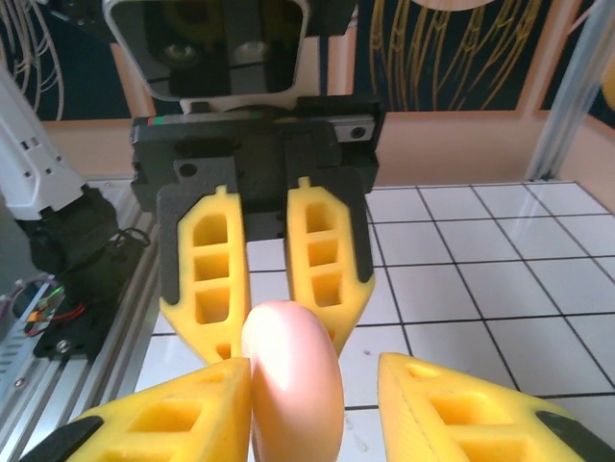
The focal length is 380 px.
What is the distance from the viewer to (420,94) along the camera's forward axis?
672mm

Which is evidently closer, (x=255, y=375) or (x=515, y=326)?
(x=255, y=375)

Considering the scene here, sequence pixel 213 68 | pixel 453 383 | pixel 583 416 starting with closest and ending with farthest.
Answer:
1. pixel 453 383
2. pixel 213 68
3. pixel 583 416

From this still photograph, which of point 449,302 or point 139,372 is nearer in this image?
point 139,372

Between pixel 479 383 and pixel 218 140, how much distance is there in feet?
0.35

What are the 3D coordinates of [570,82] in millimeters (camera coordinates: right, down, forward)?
(460, -266, 656)

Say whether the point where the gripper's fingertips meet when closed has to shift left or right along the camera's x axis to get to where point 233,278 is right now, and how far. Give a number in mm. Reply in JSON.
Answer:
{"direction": "left", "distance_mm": 25}

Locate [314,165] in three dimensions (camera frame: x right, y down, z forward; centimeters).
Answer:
(0.3, -2.4, 13.0)

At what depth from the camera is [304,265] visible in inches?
4.76

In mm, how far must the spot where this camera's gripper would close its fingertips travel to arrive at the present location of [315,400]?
14

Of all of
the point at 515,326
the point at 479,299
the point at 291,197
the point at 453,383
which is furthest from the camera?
the point at 479,299

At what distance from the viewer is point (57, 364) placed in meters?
0.42

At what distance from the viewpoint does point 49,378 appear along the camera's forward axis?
1.326 ft

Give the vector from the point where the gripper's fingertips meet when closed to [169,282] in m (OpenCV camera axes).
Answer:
(-0.043, -0.020, 0.021)

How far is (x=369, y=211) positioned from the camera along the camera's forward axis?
63.7 cm

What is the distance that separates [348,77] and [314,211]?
58.5 centimetres

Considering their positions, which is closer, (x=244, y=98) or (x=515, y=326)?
(x=244, y=98)

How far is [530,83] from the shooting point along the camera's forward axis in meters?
0.67

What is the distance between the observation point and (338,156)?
13.2 centimetres

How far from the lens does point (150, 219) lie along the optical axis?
623 millimetres

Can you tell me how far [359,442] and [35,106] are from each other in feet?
2.40

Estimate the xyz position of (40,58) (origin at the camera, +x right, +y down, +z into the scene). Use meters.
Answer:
(-0.430, -0.285, 0.606)

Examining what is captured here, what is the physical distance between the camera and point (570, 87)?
660 millimetres

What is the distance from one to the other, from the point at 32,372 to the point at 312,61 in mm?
459

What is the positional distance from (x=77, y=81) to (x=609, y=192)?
0.91 metres

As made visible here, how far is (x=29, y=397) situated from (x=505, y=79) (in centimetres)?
82.1

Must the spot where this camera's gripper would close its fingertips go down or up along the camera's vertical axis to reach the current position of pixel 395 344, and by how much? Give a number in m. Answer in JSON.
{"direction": "down", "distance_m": 0.090}
